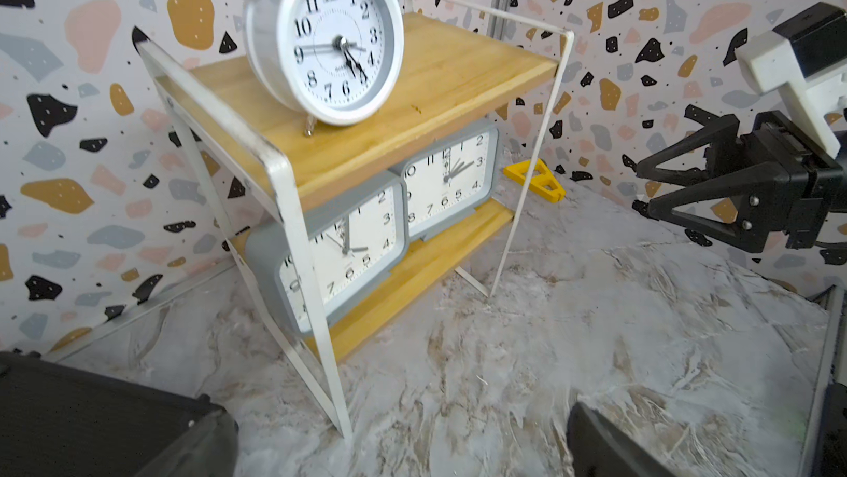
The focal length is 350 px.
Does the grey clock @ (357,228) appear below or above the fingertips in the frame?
above
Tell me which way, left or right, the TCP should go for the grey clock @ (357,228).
left
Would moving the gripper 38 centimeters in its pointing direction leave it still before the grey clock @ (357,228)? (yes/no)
no
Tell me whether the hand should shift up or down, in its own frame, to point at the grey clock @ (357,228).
down
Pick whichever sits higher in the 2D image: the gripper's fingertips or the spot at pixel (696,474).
the gripper's fingertips
